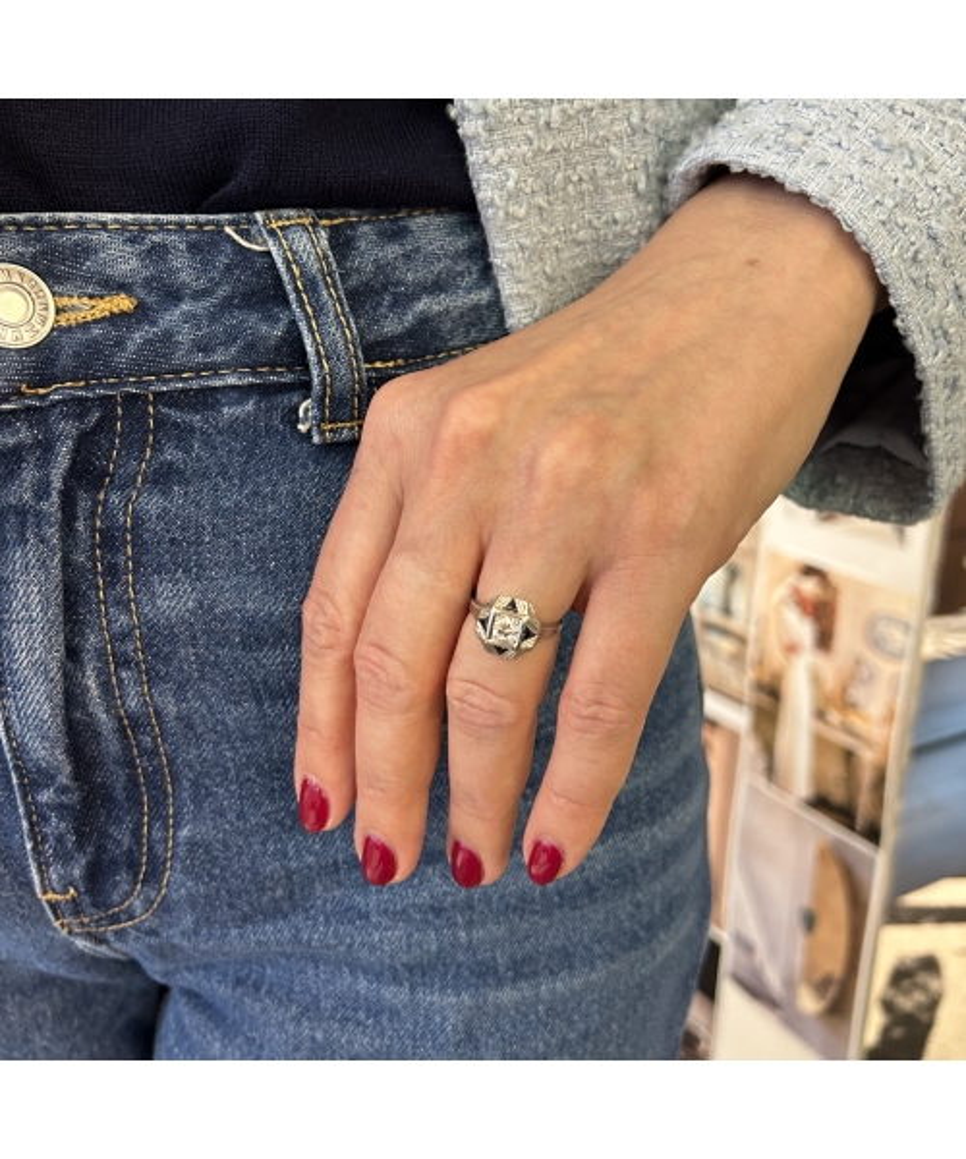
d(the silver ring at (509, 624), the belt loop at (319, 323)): 3.4in
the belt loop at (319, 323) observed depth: 12.7in
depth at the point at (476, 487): 11.5in
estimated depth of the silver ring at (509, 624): 11.4in
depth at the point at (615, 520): 11.3in
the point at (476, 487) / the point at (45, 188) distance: 4.6in
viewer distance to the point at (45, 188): 12.2in
